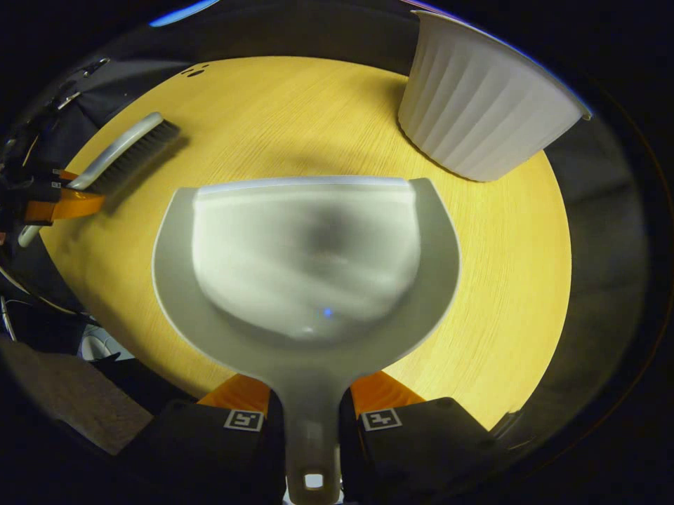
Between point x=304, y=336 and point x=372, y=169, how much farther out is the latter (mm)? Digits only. 74
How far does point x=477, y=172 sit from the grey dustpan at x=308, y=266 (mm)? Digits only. 225
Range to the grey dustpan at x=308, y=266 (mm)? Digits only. 164
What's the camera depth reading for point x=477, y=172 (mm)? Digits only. 208
